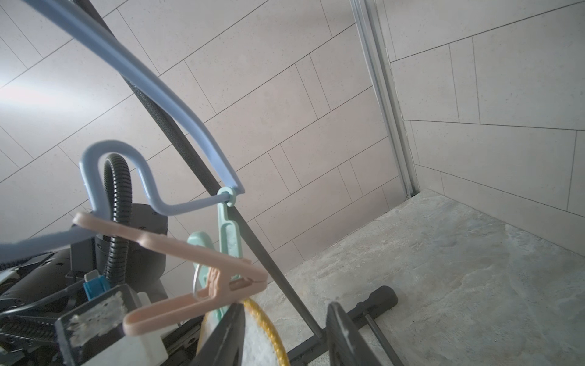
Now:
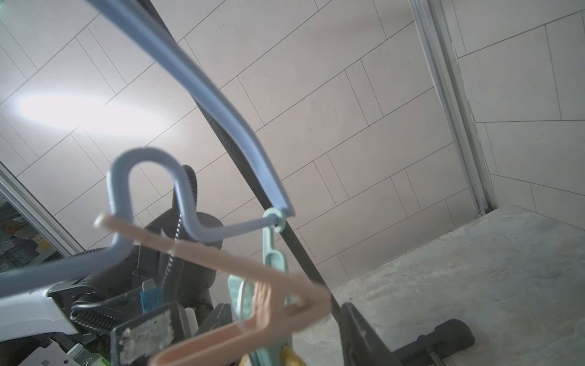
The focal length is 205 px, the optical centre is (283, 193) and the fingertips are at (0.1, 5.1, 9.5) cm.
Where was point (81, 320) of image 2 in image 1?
[8, 331]
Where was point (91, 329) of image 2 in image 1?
[22, 341]
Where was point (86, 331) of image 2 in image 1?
[14, 347]
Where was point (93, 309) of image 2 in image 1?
[22, 317]
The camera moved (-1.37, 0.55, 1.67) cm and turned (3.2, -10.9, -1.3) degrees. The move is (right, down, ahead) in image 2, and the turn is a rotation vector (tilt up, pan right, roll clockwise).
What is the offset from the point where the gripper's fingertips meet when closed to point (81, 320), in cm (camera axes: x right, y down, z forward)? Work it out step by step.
In image 1: (8, 331)
Lens distortion: small
Without the rotation = (8, 331) rotated by (-3.2, 10.9, 1.3) degrees = (87, 314)
Disparity in x = 87 - 81 = 6 px, too small to triangulate
Depth: about 20.2 cm
Right of the camera: about -20.1 cm
Down from the camera: about 11.6 cm
Offset = (right, down, depth) - fingertips = (-20.1, 11.6, 20.2) - (0.1, 5.1, 9.5) = (-20.2, 6.5, 10.7) cm
Between the fingers? no
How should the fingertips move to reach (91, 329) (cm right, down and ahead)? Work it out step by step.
In image 1: (22, 341)
Lens distortion: small
Without the rotation = (22, 341) rotated by (-3.2, 10.9, 1.3) degrees = (96, 324)
Disparity in x = 96 - 91 = 5 px, too small to triangulate
Depth: about 21.0 cm
Right of the camera: about -19.8 cm
Down from the camera: about 13.0 cm
Offset = (right, down, depth) - fingertips = (-19.8, 13.0, 21.0) - (0.1, 5.1, 9.5) = (-19.9, 7.9, 11.5) cm
Between the fingers? no
